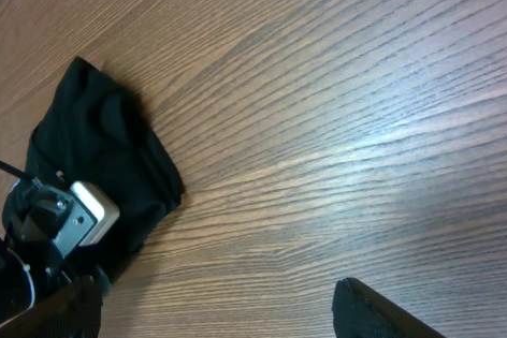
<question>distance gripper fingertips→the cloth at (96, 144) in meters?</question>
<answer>0.301 metres</answer>
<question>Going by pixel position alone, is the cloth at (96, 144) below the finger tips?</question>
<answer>no</answer>
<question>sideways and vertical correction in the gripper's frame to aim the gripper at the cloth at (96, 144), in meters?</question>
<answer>left by 0.127 metres, down by 0.057 metres</answer>
